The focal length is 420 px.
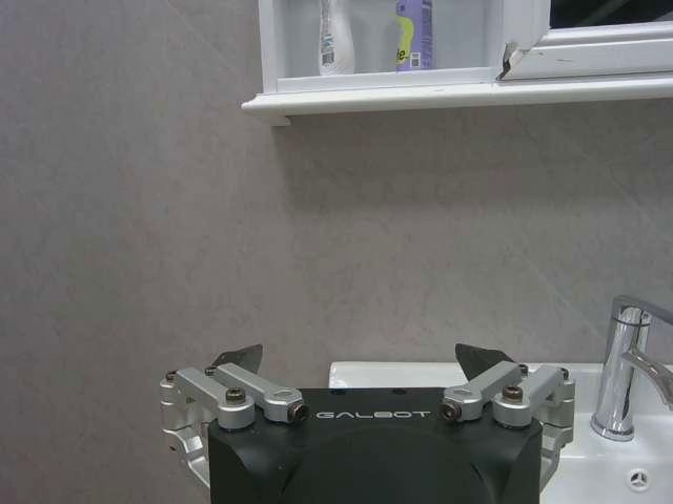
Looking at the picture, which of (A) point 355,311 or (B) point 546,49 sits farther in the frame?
(A) point 355,311

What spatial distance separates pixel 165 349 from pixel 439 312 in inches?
17.88

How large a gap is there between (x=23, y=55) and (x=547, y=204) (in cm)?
81.6

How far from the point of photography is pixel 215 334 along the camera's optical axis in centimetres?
67.9

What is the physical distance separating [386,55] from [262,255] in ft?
1.124

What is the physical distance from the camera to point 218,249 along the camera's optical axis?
0.651 meters

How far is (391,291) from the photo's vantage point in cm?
63.2

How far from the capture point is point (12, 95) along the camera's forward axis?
0.643 m

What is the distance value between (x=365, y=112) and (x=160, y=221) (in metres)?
0.359

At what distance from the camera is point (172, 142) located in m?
0.628

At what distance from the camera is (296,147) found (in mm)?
608

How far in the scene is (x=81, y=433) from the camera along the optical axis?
74.4 cm

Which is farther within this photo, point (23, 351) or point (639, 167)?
point (23, 351)

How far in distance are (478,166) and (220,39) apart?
414 millimetres

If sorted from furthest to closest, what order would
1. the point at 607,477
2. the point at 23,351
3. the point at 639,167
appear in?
the point at 23,351
the point at 639,167
the point at 607,477

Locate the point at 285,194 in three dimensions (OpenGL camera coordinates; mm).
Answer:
(-79, 95, -623)

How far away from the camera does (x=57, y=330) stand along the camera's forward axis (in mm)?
710

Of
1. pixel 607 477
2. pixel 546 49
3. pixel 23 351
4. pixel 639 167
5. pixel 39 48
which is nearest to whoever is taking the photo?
pixel 546 49

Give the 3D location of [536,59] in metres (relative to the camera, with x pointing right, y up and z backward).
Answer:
(0.218, 0.218, -0.450)

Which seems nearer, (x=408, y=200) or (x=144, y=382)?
(x=408, y=200)

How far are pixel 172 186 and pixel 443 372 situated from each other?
1.650ft

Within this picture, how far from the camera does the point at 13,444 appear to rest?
2.511 ft

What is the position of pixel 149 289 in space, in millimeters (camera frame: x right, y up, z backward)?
(-309, -52, -677)
